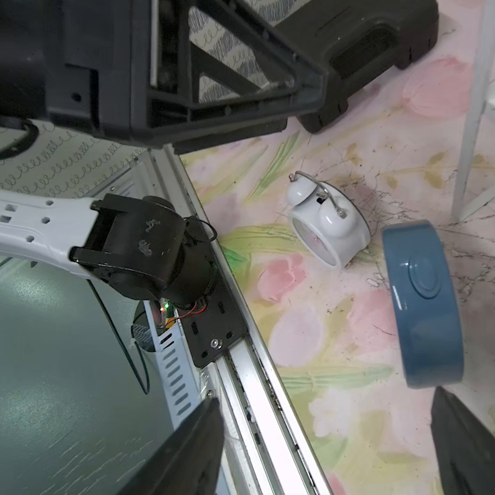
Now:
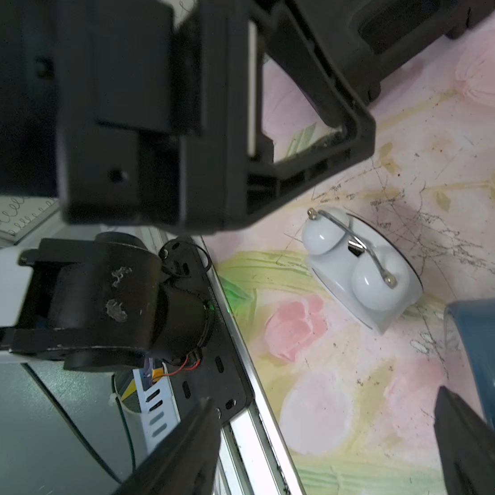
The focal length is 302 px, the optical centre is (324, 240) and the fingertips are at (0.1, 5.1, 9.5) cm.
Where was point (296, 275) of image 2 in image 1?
[283, 240]
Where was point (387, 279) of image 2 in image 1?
[339, 212]
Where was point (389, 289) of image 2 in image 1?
[341, 219]
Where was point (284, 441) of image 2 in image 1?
[271, 359]
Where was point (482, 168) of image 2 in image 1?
[419, 158]
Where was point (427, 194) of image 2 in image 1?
[381, 177]
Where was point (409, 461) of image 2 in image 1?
[364, 361]
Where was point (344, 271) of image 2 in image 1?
[313, 215]
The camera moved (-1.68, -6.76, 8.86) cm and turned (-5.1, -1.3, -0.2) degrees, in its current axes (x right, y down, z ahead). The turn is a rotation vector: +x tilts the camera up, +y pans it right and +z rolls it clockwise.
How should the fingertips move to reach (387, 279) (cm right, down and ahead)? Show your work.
Match in image 1: (339, 212)
Lens distortion: small
With the camera's turn undone = (339, 212) rotated by (5.1, 1.3, 0.2) degrees = (346, 185)
Disparity in y = 185 - 279 = -94 px
Pixels from centre = 185 - 240 = -55 px
Depth = (focal length · move down - pixels from centre · move ahead) / disparity = (302 · (-6.76) - (-55) · 8.86) / (-94) = (-2041.52 - (-487.3)) / (-94) = -1554.22 / (-94) = 16.5 cm
Right of the camera = (x - centre x) · depth / focal length = (387 - 324) · 16.5 / 302 = 3.4 cm
Down from the camera = (y - centre y) · depth / focal length = (279 - 240) · 16.5 / 302 = 2.1 cm
From the fingertips = (right, down, depth) - fingertips = (3.4, 2.1, 16.5) - (0.1, 5.1, 9.5) = (3.3, -3.0, 7.0) cm
Between the fingers? no
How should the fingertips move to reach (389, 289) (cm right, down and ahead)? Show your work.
Match in image 1: (341, 219)
Lens distortion: small
With the camera's turn undone = (341, 219) rotated by (5.1, 1.3, 0.2) degrees = (348, 192)
Disparity in y = 192 - 289 = -97 px
Pixels from centre = 192 - 240 = -48 px
Depth = (focal length · move down - pixels from centre · move ahead) / disparity = (302 · (-6.76) - (-48) · 8.86) / (-97) = (-2041.52 - (-425.28)) / (-97) = -1616.24 / (-97) = 16.7 cm
Right of the camera ≈ 3.6 cm
Down from the camera ≈ 2.5 cm
From the fingertips = (right, down, depth) - fingertips = (3.6, 2.5, 16.7) - (0.1, 5.1, 9.5) = (3.5, -2.6, 7.2) cm
Between the fingers? no
